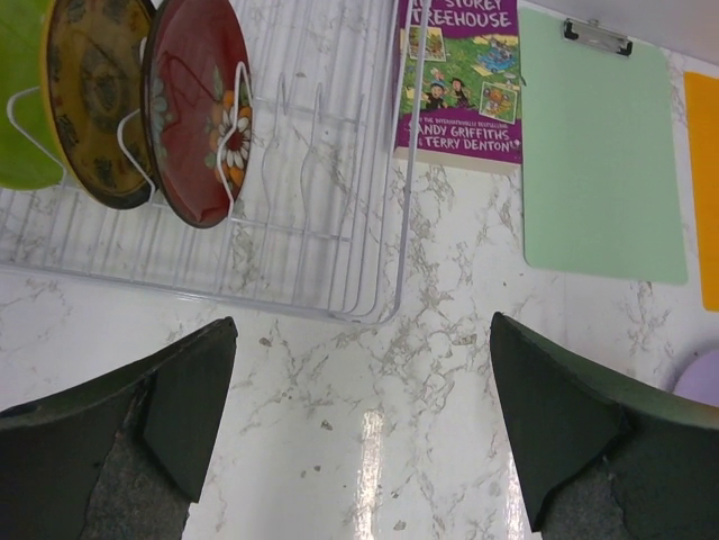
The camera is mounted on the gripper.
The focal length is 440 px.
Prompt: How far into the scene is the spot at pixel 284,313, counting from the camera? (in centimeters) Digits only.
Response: 37.1

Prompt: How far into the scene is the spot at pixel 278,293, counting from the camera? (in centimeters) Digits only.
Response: 37.3

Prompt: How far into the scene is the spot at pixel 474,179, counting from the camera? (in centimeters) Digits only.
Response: 44.8

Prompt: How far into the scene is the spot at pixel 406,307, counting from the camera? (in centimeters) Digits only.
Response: 40.2

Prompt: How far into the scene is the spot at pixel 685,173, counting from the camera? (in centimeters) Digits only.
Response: 53.2

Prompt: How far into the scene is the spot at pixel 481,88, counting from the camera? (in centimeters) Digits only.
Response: 43.9

